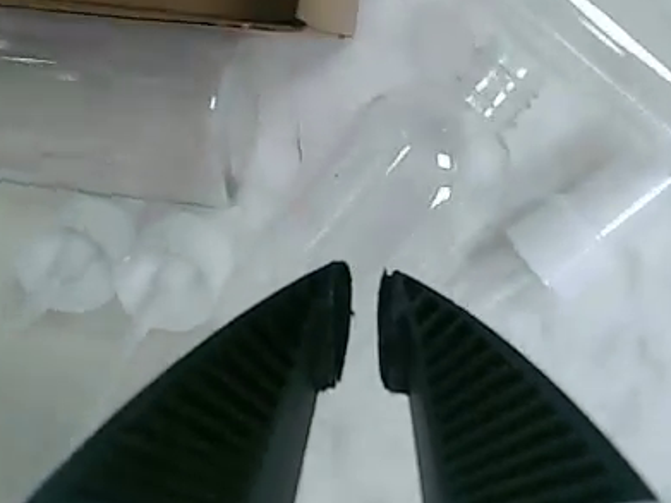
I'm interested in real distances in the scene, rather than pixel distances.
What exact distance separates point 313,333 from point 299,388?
0.011 meters

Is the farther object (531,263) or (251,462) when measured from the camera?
(531,263)

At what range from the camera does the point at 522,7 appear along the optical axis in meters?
0.188

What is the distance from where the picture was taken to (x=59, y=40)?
8.41 inches

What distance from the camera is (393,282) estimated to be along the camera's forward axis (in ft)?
0.447

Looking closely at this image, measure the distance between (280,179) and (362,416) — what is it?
71 millimetres

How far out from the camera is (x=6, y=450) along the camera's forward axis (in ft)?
0.809

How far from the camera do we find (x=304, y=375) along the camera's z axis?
0.116m

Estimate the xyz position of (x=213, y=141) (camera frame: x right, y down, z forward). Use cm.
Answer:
(-3.3, -3.0, 21.2)

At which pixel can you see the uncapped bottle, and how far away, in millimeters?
[644, 18], 183 millimeters

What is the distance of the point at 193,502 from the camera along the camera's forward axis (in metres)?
0.088

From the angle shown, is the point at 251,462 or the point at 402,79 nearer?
the point at 251,462

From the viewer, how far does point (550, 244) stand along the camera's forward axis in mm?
182

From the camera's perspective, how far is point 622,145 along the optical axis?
18.8 cm

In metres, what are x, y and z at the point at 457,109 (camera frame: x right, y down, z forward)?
(0.032, -0.037, 0.197)

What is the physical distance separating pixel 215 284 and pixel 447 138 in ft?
0.252
